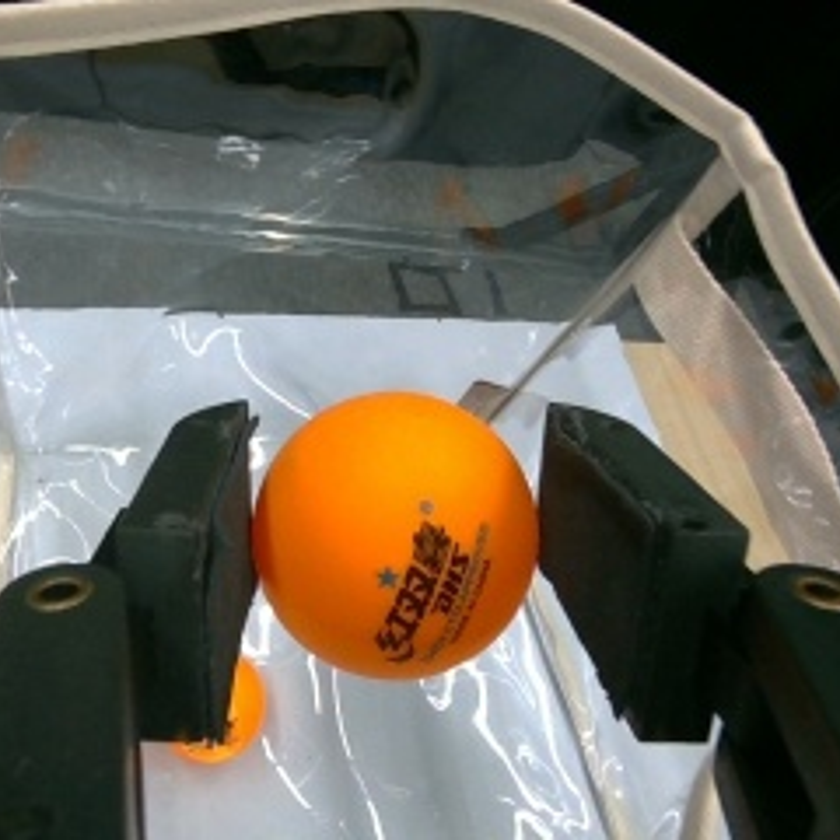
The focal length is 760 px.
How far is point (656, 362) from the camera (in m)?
0.465
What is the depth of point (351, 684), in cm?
31.4
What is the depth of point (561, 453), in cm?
9.0
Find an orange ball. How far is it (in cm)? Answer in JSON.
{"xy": [397, 530], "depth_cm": 7.6}
